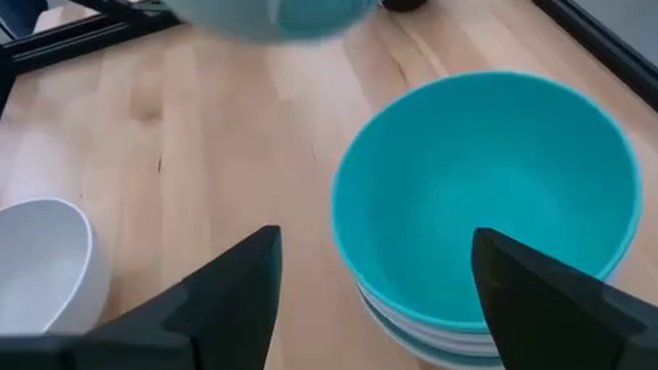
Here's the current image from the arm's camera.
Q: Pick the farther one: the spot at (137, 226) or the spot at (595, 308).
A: spot at (137, 226)
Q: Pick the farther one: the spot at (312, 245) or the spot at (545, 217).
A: spot at (312, 245)
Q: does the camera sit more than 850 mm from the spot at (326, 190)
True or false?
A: False.
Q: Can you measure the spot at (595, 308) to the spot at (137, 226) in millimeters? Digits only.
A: 437
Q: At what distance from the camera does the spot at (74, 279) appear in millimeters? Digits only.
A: 381
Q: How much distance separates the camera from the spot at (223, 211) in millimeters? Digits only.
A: 424
